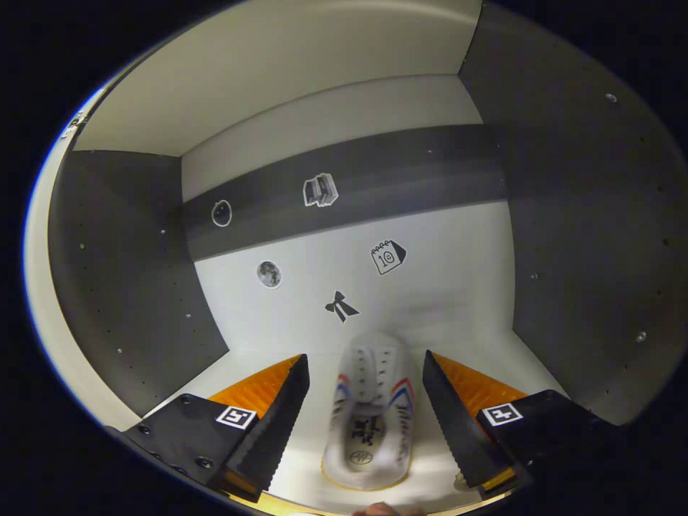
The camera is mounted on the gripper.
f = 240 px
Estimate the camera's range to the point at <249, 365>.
31.6 cm.
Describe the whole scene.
A gripper with two black and orange jaws reaches into a white and dark grey enclosure. A mostly white shoe with red and blue markings lies between the jaws. Several small black, white and grey pictures are stuck on the surface beyond it.
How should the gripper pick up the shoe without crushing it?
Squeeze its sides gently
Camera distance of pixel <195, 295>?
33.8 cm.
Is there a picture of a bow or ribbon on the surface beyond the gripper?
Yes, there is
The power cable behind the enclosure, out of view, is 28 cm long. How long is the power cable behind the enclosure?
28 cm
